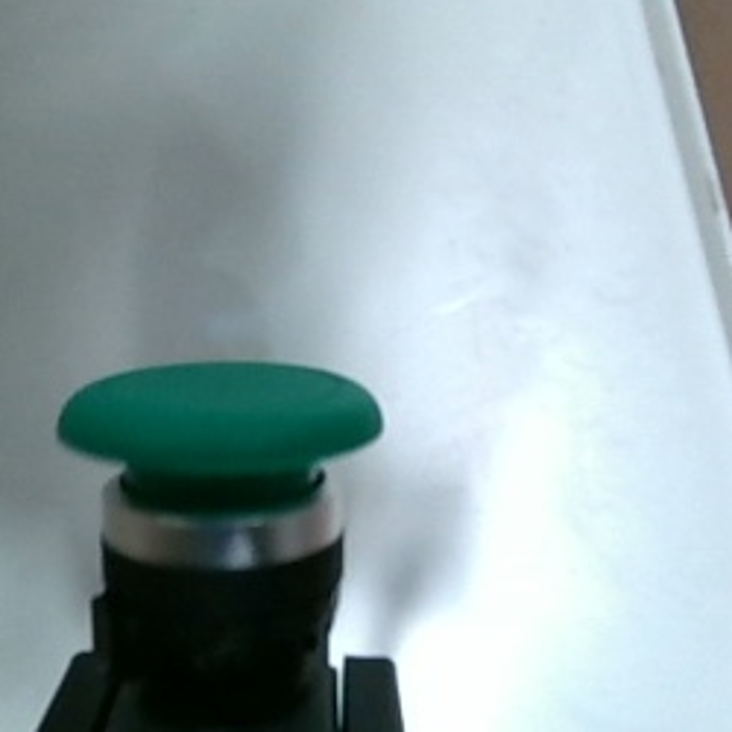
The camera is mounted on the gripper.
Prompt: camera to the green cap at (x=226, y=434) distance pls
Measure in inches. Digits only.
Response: 5.4

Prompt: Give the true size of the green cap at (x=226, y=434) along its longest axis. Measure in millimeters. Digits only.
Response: 40

